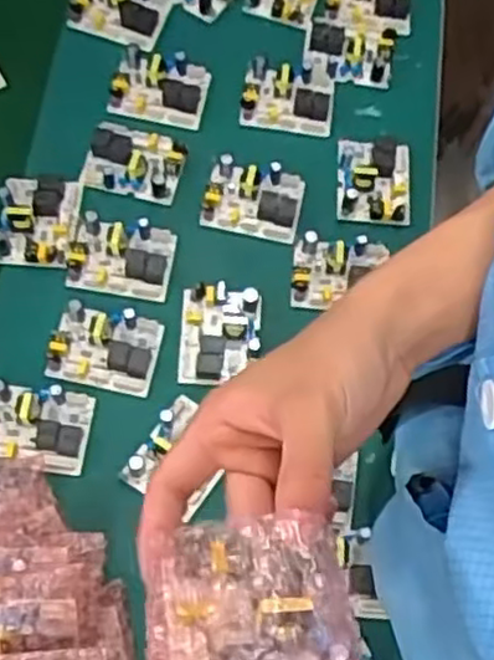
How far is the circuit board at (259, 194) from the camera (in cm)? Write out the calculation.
Edges: (205, 187), (301, 208)
Actual size ~ 8.3 cm
Apparent size = sqrt((301 - 205)**2 + (208 - 187)**2) = 98 px
Focal length ~ 840 px
Depth = focal length * actual size / apparent size = 840 * 8.3 / 98 = 71.1 cm
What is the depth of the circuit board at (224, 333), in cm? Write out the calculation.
Edges: (220, 281), (220, 383)
Actual size ~ 8.1 cm
Apparent size = 383 - 281 = 102 px
Depth = focal length * actual size / apparent size = 840 * 8.1 / 102 = 66.7 cm
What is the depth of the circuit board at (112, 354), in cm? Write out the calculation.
Edges: (51, 333), (157, 358)
Actual size ~ 8.6 cm
Apparent size = sqrt((157 - 51)**2 + (358 - 333)**2) = 109 px
Depth = focal length * actual size / apparent size = 840 * 8.6 / 109 = 66.3 cm
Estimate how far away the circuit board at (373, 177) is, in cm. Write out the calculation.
Edges: (376, 140), (376, 224)
Actual size ~ 7.3 cm
Apparent size = 224 - 140 = 84 px
Depth = focal length * actual size / apparent size = 840 * 7.3 / 84 = 73.0 cm
